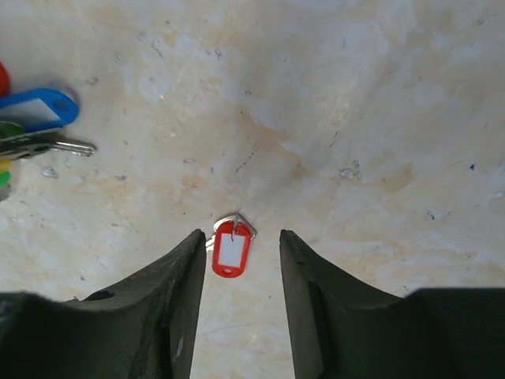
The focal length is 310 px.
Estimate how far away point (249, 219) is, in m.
0.188
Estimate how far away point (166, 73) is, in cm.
14.5
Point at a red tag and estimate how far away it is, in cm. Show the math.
Location: (230, 253)
Edge pixels: (214, 246), (248, 253)
Span in the image = sqrt((248 - 214)^2 + (253 - 246)^2) = 35 px
Actual span ≈ 2.2 cm
Depth = focal length * actual span / span in the image = 310 * 2.2 / 35 = 19.5 cm
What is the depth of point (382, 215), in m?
0.180
